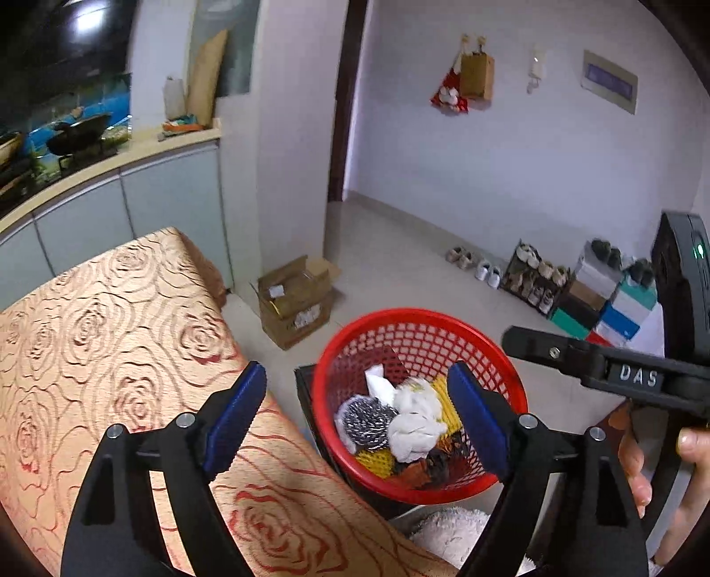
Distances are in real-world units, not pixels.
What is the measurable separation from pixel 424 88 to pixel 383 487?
207.8 cm

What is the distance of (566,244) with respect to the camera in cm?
131.4

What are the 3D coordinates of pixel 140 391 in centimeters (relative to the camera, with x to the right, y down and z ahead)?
(-18.3, 8.2, 17.0)

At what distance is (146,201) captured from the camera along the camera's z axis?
2.271 ft

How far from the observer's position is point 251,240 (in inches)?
36.24

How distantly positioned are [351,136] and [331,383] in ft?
7.393

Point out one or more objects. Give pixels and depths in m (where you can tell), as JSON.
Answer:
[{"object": "open cardboard box", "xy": [295, 300], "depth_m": 0.967}, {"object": "shoe rack", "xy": [537, 275], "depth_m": 1.356}, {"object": "steel wool ball", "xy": [368, 424], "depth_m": 0.250}, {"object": "gold rose-pattern cloth", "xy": [111, 333]}, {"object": "red mesh basket", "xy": [422, 318]}, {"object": "white cloth wad", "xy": [415, 428], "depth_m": 0.220}]

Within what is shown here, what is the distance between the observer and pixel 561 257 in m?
1.371

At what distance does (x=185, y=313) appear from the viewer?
0.806 feet

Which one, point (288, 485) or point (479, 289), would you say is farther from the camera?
point (479, 289)

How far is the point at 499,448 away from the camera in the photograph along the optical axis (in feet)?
0.207

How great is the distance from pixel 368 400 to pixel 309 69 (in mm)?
895

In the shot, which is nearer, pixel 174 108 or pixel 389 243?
pixel 174 108

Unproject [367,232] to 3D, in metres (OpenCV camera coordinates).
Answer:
(0.087, -0.436, 1.891)

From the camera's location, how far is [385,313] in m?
0.289

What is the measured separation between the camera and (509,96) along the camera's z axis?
3.708 ft

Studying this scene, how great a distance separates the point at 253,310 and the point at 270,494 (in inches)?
43.96

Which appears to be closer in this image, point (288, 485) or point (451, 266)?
point (288, 485)
